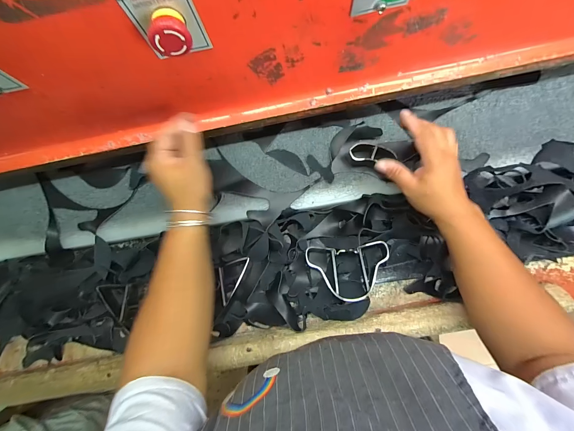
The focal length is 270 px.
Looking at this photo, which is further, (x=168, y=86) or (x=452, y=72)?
(x=452, y=72)

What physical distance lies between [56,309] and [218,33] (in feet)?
1.619

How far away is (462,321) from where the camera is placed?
0.398 m

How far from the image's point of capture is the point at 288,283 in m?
0.455

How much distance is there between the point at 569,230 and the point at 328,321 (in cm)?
41.7

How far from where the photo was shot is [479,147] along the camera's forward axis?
0.454 meters

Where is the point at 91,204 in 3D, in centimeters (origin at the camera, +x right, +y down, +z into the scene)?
(-35.6, -2.0, 48.5)

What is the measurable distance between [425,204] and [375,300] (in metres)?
0.186

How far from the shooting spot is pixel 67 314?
0.445 meters

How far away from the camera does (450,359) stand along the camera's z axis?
23.6 centimetres

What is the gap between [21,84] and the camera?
30.4cm

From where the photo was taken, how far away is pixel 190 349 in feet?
1.030

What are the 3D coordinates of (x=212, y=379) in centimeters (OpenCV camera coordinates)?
(-11.2, 24.5, 39.7)

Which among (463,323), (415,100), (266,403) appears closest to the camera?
(266,403)

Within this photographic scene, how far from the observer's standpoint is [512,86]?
18.20 inches

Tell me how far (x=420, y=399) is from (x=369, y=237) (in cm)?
26.3

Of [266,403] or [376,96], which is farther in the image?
[376,96]

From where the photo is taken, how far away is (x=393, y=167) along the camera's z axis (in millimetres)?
367

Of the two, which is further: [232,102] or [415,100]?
[415,100]

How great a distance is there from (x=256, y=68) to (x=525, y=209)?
467mm

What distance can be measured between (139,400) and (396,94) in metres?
0.506

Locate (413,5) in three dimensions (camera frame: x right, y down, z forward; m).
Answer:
(0.135, -0.225, 0.290)

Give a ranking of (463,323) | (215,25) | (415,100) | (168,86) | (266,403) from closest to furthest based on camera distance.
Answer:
(266,403) < (215,25) < (168,86) < (463,323) < (415,100)
